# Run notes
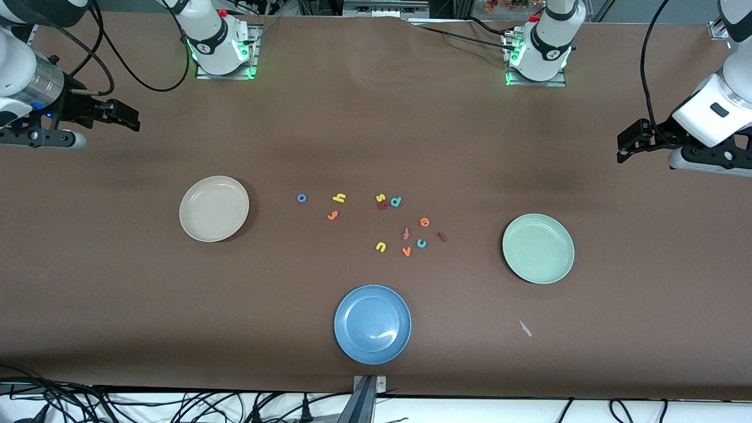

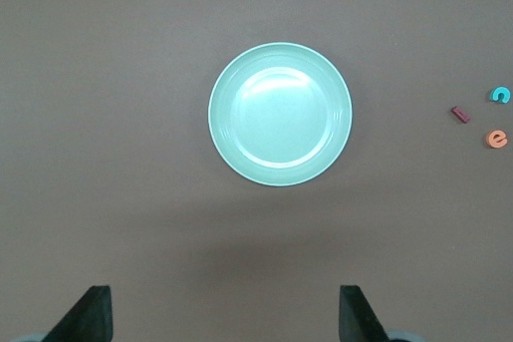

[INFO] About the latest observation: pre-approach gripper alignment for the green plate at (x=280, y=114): right 2.0 inches, then up 3.0 inches
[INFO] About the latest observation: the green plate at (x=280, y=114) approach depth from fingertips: 15.5 inches
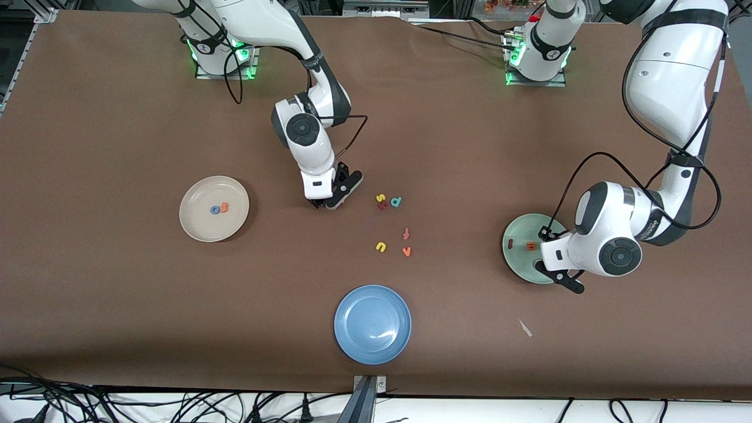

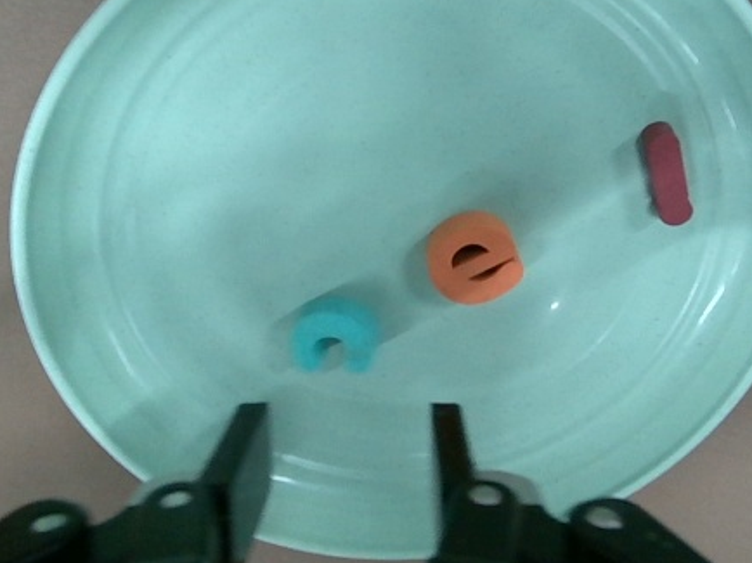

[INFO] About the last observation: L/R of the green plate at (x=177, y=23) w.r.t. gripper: left
